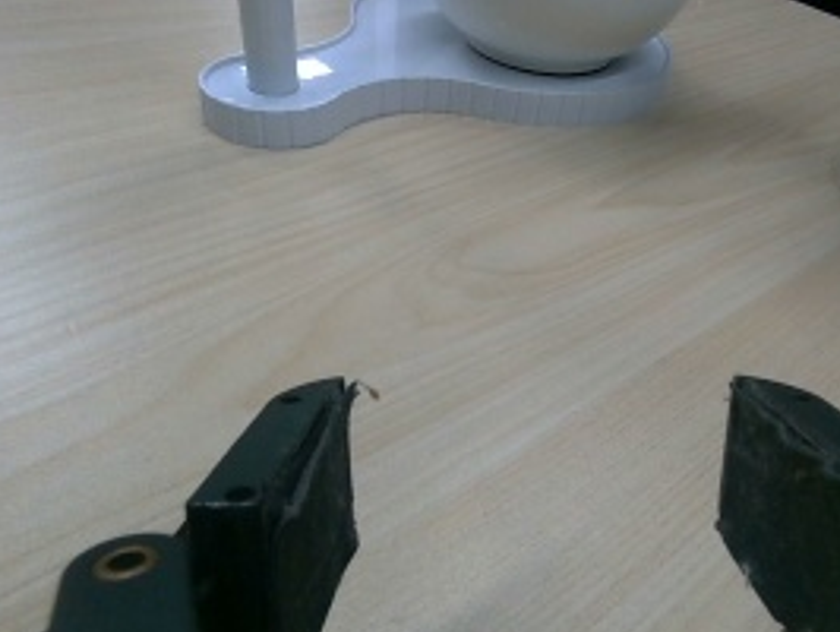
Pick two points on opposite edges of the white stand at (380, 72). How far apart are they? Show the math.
Real size ≈ 21.4 cm
Edge pixels: (203, 72), (664, 72)
Size in pixels = 664 - 203 = 461 px
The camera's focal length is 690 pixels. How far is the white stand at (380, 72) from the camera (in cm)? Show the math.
Distance = focal length * real size / size in pixels = 690 * 21.4 / 461 = 32.0 cm
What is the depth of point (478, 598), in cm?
14.8
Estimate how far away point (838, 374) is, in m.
0.216
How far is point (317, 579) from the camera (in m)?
0.084
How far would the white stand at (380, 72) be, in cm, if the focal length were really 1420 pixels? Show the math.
Distance = focal length * real size / size in pixels = 1420 * 21.4 / 461 = 65.9 cm
